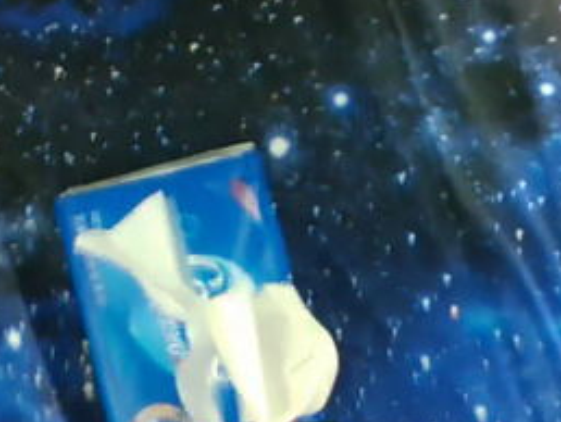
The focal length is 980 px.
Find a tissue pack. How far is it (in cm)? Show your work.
Location: (168, 229)
Opposite edges: (86, 328), (288, 274)
Span in the image = √((288 − 86)² + (328 − 274)²) = 209 px
True span ≈ 9.3 cm
Distance from the camera = focal length × true span / span in the image = 980 × 9.3 / 209 = 43.6 cm
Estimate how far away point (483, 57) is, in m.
0.482
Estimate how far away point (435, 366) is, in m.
0.494
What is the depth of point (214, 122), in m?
0.477
